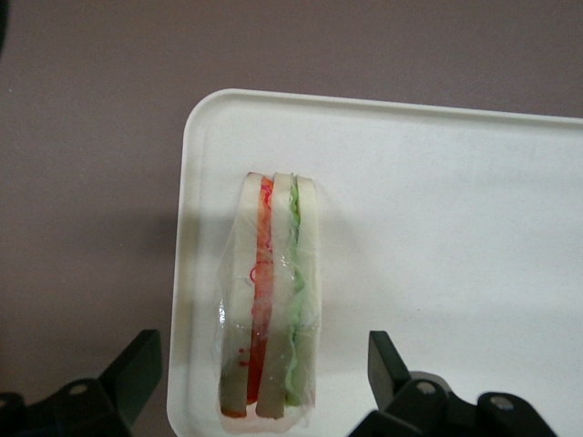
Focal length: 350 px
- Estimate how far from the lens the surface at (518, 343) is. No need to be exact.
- Roughly 10 in.
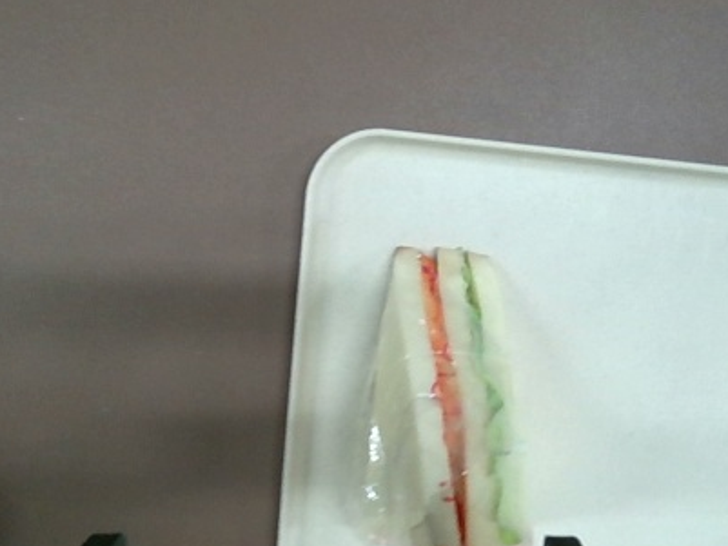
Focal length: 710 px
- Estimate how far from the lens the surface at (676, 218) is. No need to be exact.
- Roughly 14 in.
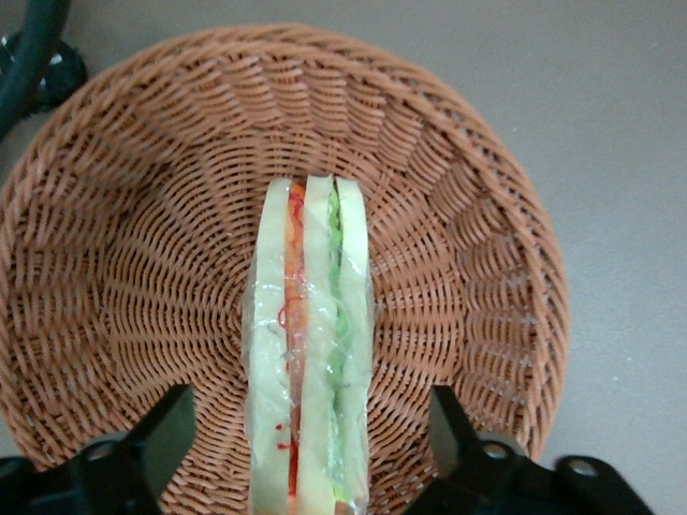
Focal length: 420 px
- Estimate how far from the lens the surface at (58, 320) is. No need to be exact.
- Roughly 9 in.
